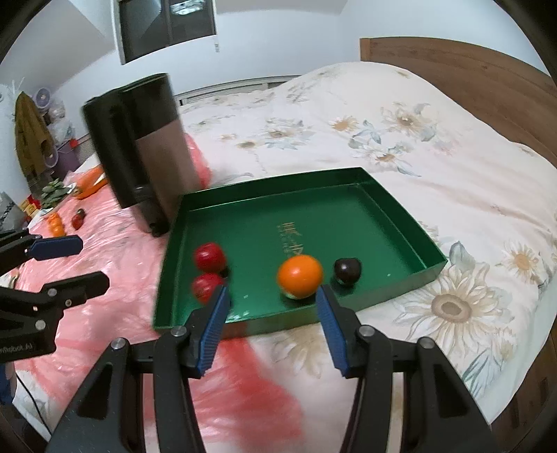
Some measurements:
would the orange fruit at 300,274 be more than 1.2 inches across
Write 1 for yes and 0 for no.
1
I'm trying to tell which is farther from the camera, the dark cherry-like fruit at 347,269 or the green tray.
The green tray.
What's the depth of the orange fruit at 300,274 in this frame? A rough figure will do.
7 inches.
